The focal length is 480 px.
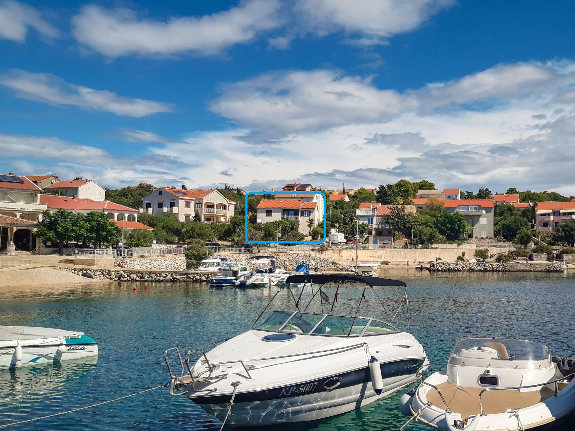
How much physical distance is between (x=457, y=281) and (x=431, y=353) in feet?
133

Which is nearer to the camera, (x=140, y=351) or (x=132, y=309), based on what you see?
(x=140, y=351)

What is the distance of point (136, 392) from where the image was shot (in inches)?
579

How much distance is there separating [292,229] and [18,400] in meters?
65.5

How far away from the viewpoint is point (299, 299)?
16062mm

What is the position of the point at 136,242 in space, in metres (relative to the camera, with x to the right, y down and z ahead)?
(-19.89, 3.61, 62.75)

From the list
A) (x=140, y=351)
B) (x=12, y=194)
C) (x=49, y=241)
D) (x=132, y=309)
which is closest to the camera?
(x=140, y=351)

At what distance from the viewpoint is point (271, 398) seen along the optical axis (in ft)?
34.9

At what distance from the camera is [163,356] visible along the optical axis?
18781 mm

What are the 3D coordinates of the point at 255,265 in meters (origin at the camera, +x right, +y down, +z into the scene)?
(-4.05, 6.43, 60.75)

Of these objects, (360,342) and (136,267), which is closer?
(360,342)

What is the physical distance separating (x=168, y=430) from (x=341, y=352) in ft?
15.5

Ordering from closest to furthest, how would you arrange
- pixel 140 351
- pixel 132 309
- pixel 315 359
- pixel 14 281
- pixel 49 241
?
pixel 315 359 → pixel 140 351 → pixel 132 309 → pixel 14 281 → pixel 49 241

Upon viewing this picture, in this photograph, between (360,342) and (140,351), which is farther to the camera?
(140,351)

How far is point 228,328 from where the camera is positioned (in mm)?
24671

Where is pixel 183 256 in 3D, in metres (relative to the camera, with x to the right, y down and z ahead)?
(-13.27, 5.30, 60.66)

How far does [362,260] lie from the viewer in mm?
75995

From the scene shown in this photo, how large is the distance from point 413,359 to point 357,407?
2676 mm

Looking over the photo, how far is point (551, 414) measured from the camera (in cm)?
991

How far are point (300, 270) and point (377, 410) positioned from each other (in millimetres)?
41094

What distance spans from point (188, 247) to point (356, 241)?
22795mm

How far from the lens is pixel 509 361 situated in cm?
1135

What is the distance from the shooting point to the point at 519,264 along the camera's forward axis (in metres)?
75.7
